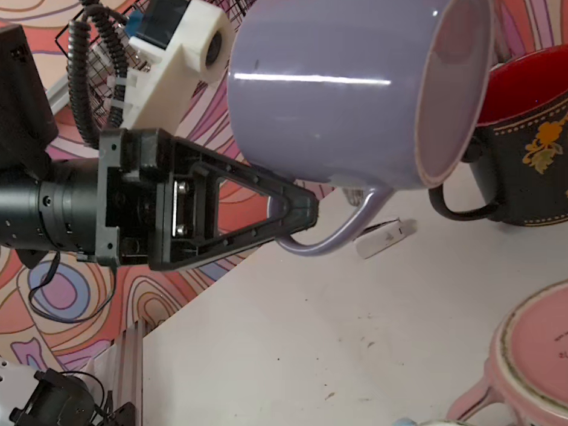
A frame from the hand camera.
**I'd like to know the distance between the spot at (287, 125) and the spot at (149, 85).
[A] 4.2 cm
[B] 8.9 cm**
B

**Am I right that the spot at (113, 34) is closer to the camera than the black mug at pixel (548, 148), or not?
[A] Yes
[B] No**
A

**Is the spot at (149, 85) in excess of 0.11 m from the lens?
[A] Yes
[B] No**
A

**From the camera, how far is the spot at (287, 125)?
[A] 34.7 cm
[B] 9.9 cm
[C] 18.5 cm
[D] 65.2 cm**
C

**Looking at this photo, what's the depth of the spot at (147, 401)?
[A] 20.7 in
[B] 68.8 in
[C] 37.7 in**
A

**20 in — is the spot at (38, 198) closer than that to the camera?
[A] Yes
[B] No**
A

